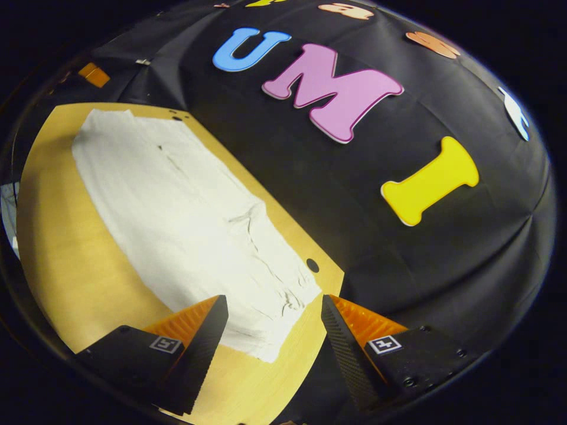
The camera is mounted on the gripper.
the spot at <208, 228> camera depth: 376 millimetres
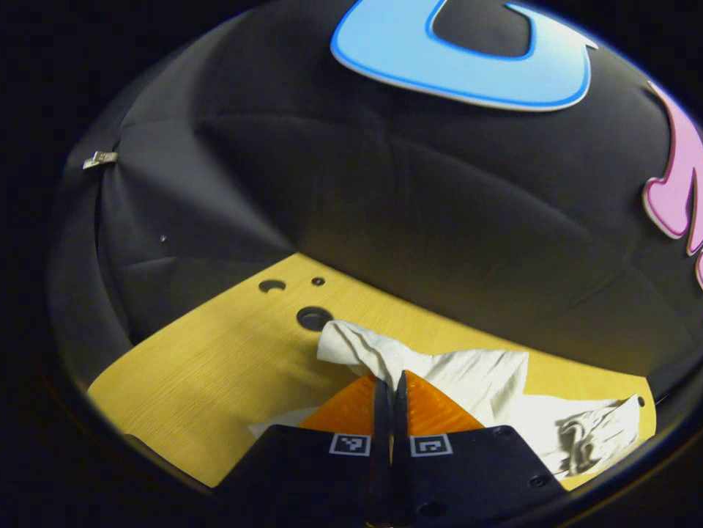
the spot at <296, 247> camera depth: 419 millimetres
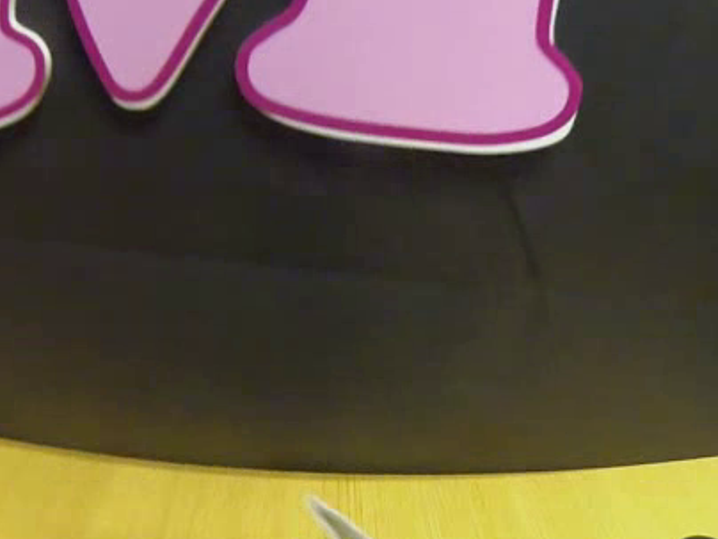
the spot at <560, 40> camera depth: 224 millimetres
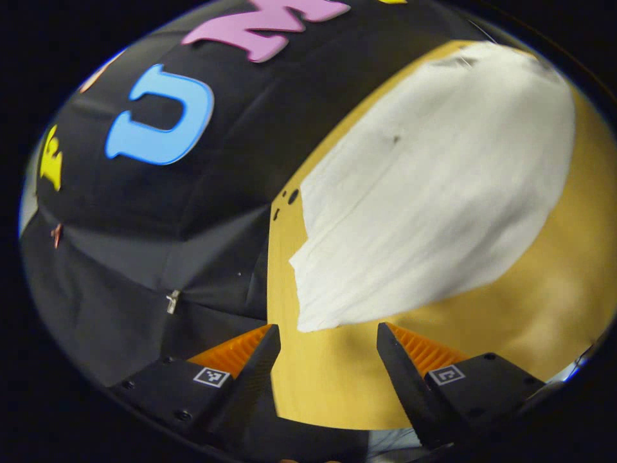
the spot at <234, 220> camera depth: 676 millimetres
